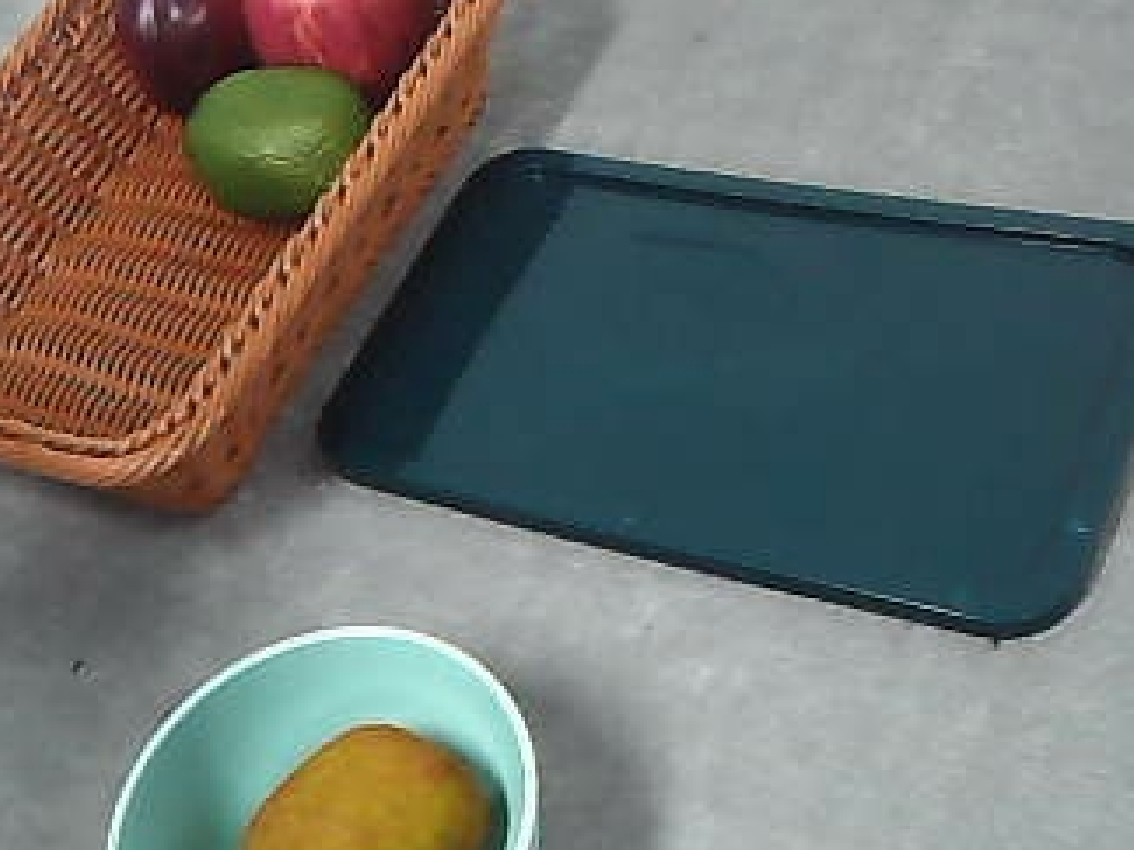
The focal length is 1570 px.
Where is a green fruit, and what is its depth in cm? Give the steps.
Pixel: (281, 134)
Edges: (220, 204), (321, 70)
Size in pixels = √((321 - 220)² + (204 - 70)²) = 168 px
Physical size ≈ 6.2 cm
Distance from the camera = focal length · physical size / size in pixels = 1570 · 6.2 / 168 = 57.9 cm
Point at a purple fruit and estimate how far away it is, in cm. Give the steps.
Pixel: (180, 12)
Edges: (121, 38), (243, 23)
Size in pixels = √((243 - 121)² + (38 - 23)²) = 123 px
Physical size ≈ 5.1 cm
Distance from the camera = focal length · physical size / size in pixels = 1570 · 5.1 / 123 = 65.1 cm
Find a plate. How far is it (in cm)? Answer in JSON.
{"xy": [764, 376], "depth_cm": 52.9}
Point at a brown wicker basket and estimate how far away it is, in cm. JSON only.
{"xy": [54, 288], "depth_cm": 63.4}
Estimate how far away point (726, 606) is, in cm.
48.9
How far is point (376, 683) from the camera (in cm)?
45.7
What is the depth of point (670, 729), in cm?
47.1
